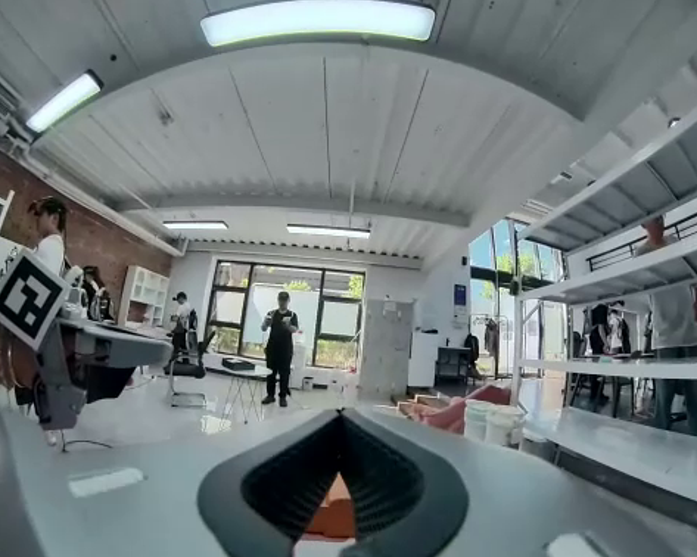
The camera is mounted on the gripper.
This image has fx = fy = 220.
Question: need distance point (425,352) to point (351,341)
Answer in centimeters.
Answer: around 148.5 cm

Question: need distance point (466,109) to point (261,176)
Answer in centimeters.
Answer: around 216.1 cm

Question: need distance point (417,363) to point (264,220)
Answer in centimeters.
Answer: around 355.6 cm

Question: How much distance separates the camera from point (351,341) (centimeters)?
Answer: around 440.0 cm

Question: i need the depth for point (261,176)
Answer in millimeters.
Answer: around 2423 mm

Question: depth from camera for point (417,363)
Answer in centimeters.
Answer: around 363.2 cm

